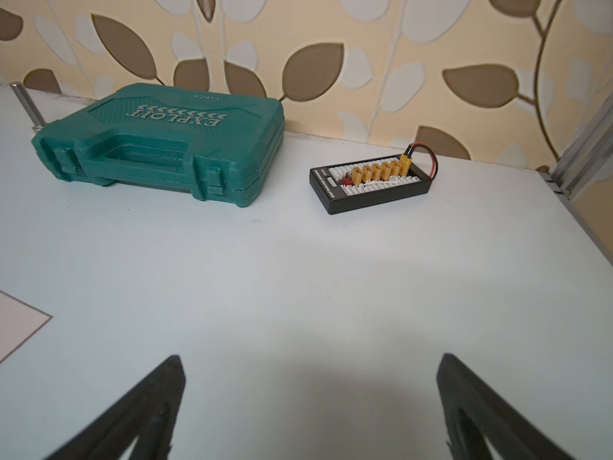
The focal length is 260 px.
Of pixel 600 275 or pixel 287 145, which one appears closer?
pixel 600 275

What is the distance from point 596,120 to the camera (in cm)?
35.5

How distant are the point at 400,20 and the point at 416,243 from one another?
0.282 m

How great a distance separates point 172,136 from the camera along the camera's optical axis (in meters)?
0.285

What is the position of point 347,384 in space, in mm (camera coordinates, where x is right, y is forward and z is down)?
(27, 173, 96)

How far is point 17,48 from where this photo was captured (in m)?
0.463

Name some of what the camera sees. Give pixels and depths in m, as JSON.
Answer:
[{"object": "black connector board", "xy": [370, 181], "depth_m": 0.313}]

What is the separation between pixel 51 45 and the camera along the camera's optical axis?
446 millimetres

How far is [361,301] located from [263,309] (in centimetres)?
8.1

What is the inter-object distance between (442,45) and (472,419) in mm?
415

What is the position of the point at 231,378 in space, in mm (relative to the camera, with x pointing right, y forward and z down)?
(-49, 172, 92)

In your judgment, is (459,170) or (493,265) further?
(459,170)

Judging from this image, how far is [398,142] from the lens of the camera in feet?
1.413

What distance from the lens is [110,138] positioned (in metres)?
0.283

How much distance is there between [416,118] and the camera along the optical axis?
0.405 m

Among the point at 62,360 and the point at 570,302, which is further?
the point at 570,302

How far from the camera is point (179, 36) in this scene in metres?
0.404

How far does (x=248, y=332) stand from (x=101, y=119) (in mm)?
300
